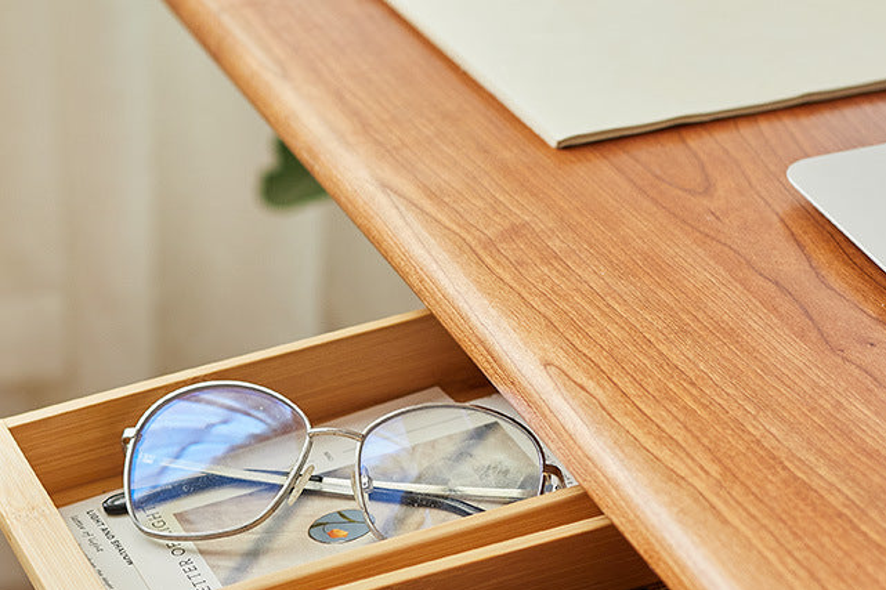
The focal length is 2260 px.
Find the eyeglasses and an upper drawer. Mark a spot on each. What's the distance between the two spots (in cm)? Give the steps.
Eyeglasses: at (268, 463), depth ≈ 77.3 cm
Upper drawer: at (96, 467), depth ≈ 78.5 cm
Difference in the image plane ≈ 6.1 cm
Depth difference = 78.5 - 77.3 = 1.2 cm
Distance = √(difference in the image plane² + depth difference²) = √(6.1² + 1.2²) = 6.2 cm
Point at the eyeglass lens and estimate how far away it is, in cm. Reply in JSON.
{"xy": [444, 466], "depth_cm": 75.3}
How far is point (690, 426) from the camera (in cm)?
62.8
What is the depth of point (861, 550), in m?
0.59
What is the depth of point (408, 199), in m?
0.73
